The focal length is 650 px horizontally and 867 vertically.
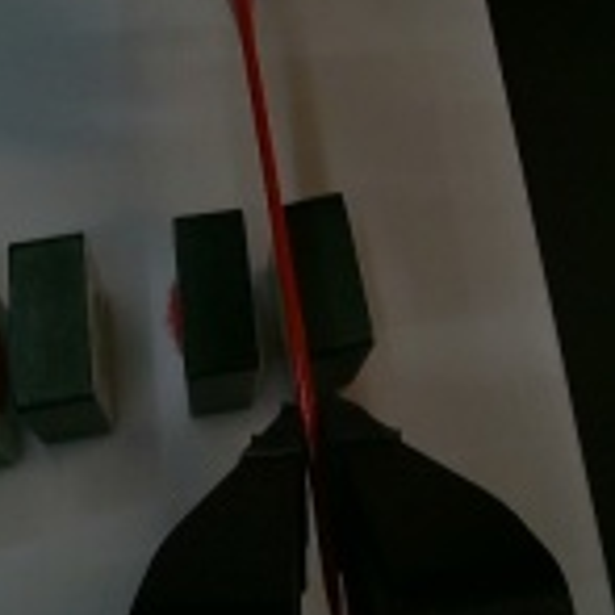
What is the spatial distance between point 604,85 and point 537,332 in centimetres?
8.4

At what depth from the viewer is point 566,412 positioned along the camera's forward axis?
0.209 meters

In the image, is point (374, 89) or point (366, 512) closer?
point (366, 512)

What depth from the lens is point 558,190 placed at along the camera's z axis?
0.757 ft

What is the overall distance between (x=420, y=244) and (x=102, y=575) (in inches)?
4.96

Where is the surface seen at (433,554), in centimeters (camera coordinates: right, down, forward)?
(1.5, 2.3, 7.9)

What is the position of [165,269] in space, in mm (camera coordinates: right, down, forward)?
(-45, -9, 204)

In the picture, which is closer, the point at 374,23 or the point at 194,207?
the point at 194,207

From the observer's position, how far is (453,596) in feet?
0.239

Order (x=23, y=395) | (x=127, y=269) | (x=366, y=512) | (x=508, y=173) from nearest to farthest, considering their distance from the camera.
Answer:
(x=366, y=512), (x=23, y=395), (x=127, y=269), (x=508, y=173)

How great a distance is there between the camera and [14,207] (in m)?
0.203

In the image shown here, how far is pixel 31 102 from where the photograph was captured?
0.700 feet

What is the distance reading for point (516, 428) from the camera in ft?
0.674

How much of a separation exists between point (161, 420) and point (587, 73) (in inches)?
7.24

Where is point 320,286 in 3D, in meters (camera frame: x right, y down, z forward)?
(0.003, -0.004, 0.168)

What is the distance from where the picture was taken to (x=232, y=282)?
169 millimetres

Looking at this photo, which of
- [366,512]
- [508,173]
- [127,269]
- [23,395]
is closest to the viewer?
[366,512]

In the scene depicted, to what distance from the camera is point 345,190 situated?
0.720 ft

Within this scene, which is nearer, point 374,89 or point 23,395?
point 23,395

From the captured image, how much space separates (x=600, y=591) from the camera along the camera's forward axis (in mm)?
195

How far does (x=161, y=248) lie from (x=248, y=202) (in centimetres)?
3.1

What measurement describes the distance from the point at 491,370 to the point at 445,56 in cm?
9.0
